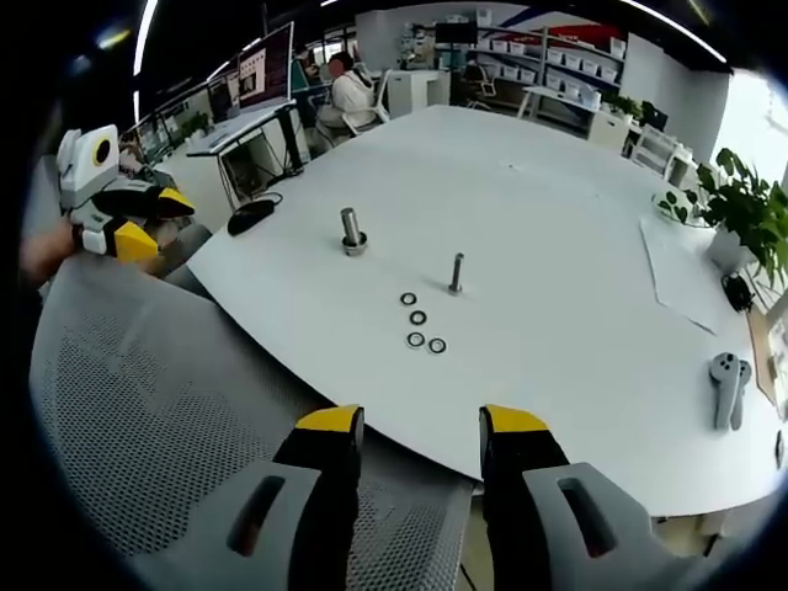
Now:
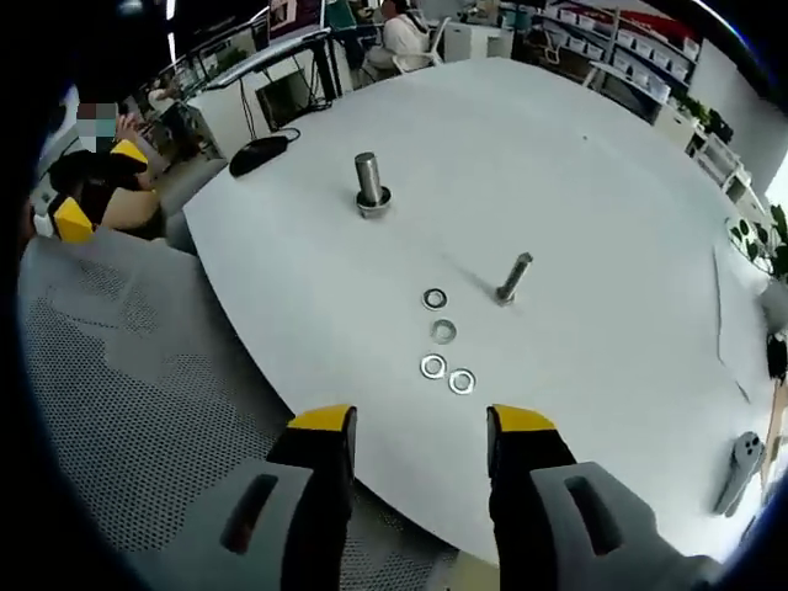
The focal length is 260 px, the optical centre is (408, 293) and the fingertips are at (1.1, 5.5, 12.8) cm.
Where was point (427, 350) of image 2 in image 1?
[408, 331]
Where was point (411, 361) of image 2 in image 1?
[399, 340]
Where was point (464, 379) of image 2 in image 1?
[438, 345]
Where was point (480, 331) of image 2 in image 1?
[443, 314]
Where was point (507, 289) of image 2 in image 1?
[455, 283]
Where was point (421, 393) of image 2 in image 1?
[407, 359]
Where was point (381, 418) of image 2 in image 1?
[381, 383]
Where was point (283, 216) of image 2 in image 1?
[285, 261]
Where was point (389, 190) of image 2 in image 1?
[365, 234]
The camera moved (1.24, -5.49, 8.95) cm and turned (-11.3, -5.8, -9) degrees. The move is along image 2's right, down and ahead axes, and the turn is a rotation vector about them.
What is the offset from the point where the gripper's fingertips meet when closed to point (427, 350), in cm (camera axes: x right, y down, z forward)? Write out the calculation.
Same point in image 1: (408, 331)
Lens distortion: small
With the camera's turn undone = (408, 331) rotated by (11.3, 5.8, 9) degrees = (432, 281)
Parallax in y = 281 − 350 = -69 px
Pixels from centre = 281 − 293 = -12 px
Depth = (focal length × move down − pixels from centre × move ahead) ÷ parallax = (260 × (-5.49) − (-12) × 8.95) ÷ (-69) = (-1427.4 − (-107.4)) ÷ (-69) = -1320 ÷ (-69) = 19.1 cm
Right of the camera = (x − centre x) × depth ÷ focal length = (427 − 408) × 19.1 ÷ 260 = 1.4 cm
Down from the camera = (y − centre y) × depth ÷ focal length = (350 − 293) × 19.1 ÷ 260 = 4.2 cm
From the fingertips = (right, down, depth) − fingertips = (1.4, 4.2, 19.1) − (1.1, 5.5, 12.8) = (0.3, -1.3, 6.3) cm
Between the fingers? no
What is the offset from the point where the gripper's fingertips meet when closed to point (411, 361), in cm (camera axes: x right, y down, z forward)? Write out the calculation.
Same point in image 1: (399, 340)
Lens distortion: small
With the camera's turn undone = (399, 340) rotated by (11.3, 5.8, 9) degrees = (422, 289)
Parallax in y = 289 − 361 = -72 px
Pixels from centre = 289 − 293 = -4 px
Depth = (focal length × move down − pixels from centre × move ahead) ÷ parallax = (260 × (-5.49) − (-4) × 8.95) ÷ (-72) = (-1427.4 − (-35.8)) ÷ (-72) = -1391.6 ÷ (-72) = 19.3 cm
Right of the camera ≈ 0.2 cm
Down from the camera ≈ 5.2 cm
From the fingertips = (right, down, depth) − fingertips = (0.2, 5.2, 19.3) − (1.1, 5.5, 12.8) = (-0.9, -0.3, 6.5) cm
Between the fingers? no
